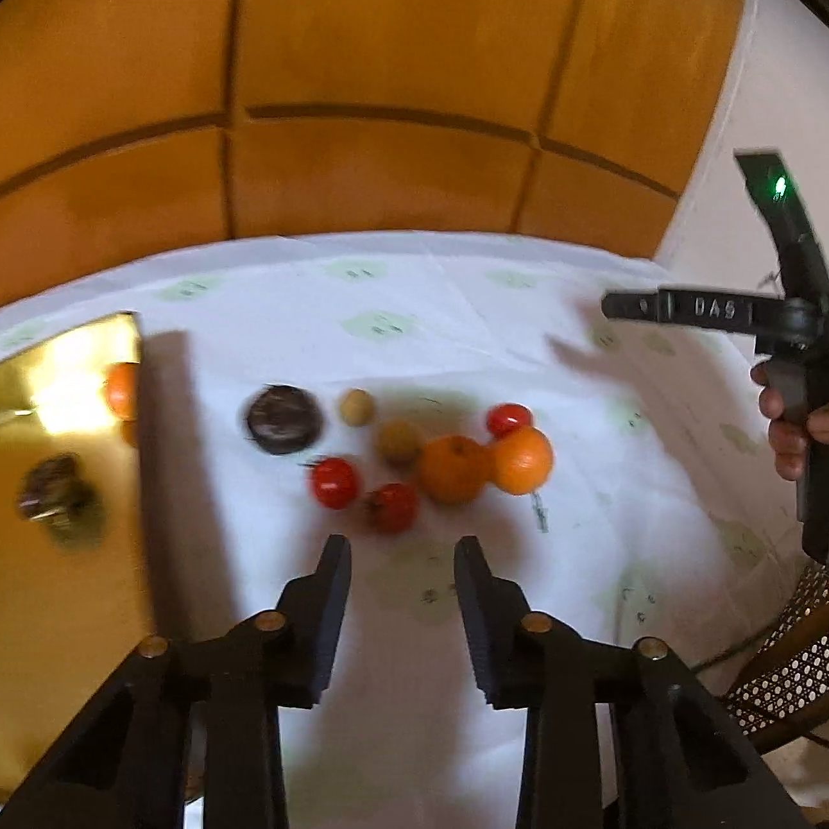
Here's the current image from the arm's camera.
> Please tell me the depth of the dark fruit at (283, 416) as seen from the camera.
8.6 inches.
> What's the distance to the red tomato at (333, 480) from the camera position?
7.8 inches.
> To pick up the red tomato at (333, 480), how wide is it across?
1.0 inches.
